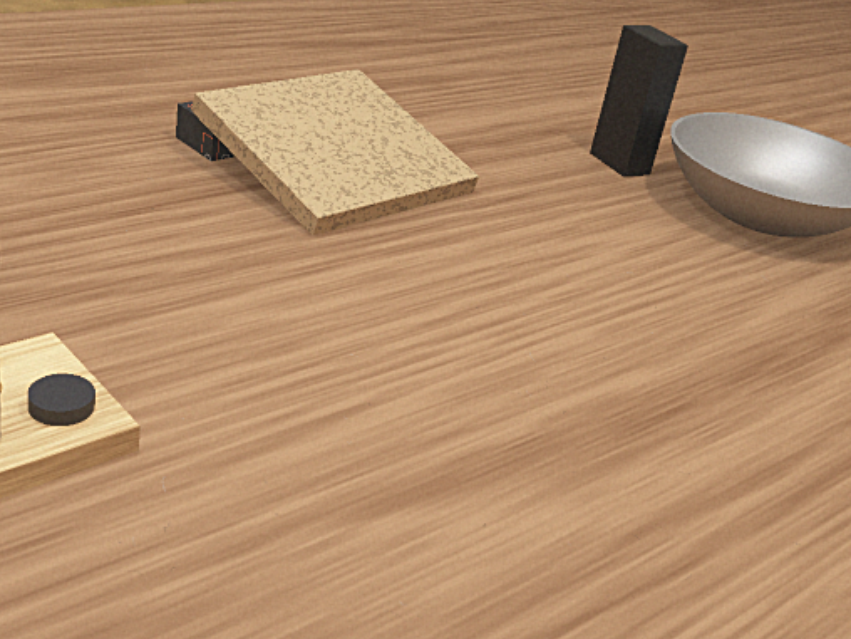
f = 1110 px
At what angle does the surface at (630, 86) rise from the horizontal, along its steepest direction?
90°

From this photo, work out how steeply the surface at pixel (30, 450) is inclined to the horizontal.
1°

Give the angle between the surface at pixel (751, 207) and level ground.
55°

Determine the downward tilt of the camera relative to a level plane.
31°

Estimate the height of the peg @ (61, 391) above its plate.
0.007 meters

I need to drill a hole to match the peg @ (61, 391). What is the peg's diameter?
0.023 meters

